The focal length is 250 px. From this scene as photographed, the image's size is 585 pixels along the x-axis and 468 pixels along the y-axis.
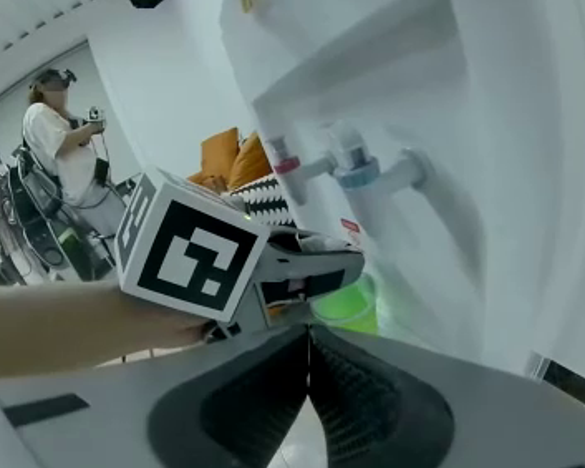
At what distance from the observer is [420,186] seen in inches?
5.43

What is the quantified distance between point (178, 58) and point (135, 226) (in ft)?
9.790

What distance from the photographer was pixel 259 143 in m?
0.770

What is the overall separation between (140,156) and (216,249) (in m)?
3.008

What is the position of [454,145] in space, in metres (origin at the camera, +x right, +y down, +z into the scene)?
(0.076, -0.041, 0.099)

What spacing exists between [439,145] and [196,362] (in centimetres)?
13.8

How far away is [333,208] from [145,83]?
296.8 cm

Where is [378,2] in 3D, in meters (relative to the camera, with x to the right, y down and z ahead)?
(0.031, -0.086, 0.067)

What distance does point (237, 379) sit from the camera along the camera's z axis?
0.068 metres

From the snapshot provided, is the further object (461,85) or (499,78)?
(461,85)

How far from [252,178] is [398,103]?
75.2cm

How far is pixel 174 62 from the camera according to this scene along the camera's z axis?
2.190 m

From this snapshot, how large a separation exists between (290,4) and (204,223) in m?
0.130

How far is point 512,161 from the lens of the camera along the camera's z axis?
66mm

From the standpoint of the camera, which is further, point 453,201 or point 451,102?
point 453,201

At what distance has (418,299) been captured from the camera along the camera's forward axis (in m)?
0.204

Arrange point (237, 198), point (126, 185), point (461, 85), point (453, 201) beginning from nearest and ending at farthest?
point (461, 85) < point (453, 201) < point (237, 198) < point (126, 185)

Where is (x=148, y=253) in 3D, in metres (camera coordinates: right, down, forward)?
(-0.072, 0.011, 0.118)

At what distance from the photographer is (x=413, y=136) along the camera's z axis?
0.393 feet

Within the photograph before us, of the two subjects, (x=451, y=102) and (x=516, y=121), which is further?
(x=451, y=102)

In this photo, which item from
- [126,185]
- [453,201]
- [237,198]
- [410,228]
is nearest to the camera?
[453,201]

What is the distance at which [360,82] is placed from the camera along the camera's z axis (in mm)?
127

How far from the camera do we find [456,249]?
13.5cm
